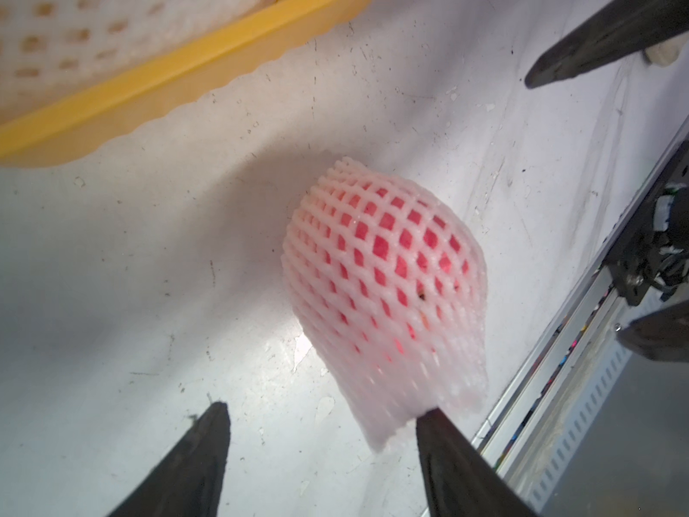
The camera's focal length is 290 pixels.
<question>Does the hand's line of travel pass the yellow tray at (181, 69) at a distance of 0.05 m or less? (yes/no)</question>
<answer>No</answer>
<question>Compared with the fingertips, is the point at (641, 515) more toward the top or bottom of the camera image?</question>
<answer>Bottom</answer>
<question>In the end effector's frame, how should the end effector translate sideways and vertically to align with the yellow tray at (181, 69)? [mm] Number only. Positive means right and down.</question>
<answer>-42, -95</answer>
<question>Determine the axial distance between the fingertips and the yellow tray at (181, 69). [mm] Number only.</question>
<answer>34</answer>
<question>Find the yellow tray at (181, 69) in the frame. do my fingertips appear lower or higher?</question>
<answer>Lower</answer>
